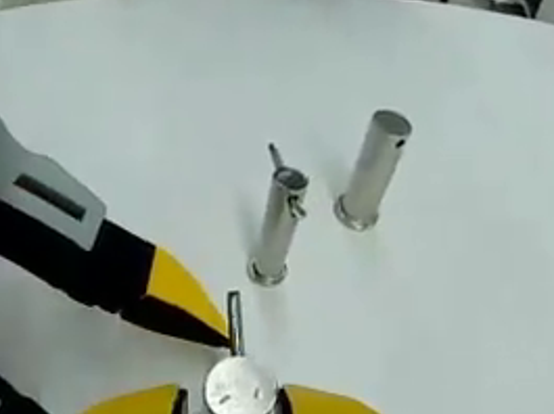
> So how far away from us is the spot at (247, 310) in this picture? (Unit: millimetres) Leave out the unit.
194
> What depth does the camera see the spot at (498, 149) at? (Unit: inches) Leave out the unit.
12.5
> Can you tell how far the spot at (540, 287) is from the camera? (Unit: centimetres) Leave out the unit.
22.9
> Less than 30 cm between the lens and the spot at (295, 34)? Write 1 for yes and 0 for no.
0
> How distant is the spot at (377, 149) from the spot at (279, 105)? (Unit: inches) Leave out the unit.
4.7
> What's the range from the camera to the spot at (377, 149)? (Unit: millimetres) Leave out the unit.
202
